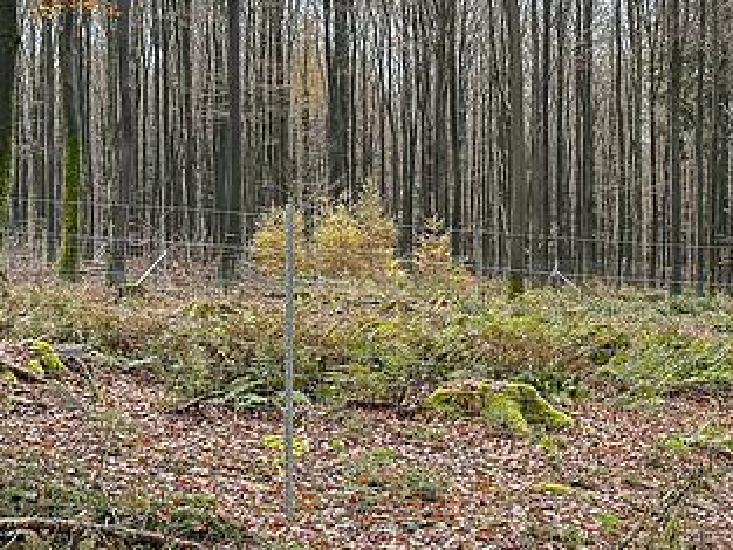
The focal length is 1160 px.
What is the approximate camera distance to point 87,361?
9270 millimetres

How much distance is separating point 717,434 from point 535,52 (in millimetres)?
22878

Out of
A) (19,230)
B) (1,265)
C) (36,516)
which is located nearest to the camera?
(36,516)

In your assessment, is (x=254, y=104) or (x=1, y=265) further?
(x=254, y=104)

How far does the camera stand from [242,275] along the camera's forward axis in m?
18.6

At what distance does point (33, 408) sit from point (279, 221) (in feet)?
51.8

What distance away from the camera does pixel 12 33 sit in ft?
33.5

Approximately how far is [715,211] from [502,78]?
27.1 feet

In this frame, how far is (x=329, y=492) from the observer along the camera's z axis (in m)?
6.63

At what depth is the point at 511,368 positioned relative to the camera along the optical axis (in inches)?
402

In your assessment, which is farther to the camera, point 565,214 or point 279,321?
point 565,214

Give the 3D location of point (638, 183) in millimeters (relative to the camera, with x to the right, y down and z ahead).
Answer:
(8829, -2970, 36777)

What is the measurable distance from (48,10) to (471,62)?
28.7 metres

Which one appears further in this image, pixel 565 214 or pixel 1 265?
pixel 565 214

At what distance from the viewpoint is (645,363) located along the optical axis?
36.5ft

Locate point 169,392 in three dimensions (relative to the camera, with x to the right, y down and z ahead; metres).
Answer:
(-1.40, 0.84, 8.68)

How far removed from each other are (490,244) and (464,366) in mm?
27910

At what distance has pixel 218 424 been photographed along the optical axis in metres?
8.14

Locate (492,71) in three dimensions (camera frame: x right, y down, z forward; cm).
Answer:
(358, -577, 3237)

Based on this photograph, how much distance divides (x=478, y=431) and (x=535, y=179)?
657 inches

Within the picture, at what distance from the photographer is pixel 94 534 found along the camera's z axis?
160 inches

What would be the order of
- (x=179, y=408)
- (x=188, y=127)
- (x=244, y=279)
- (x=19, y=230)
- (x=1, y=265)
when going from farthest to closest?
(x=188, y=127), (x=19, y=230), (x=244, y=279), (x=1, y=265), (x=179, y=408)

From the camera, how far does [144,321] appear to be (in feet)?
33.8
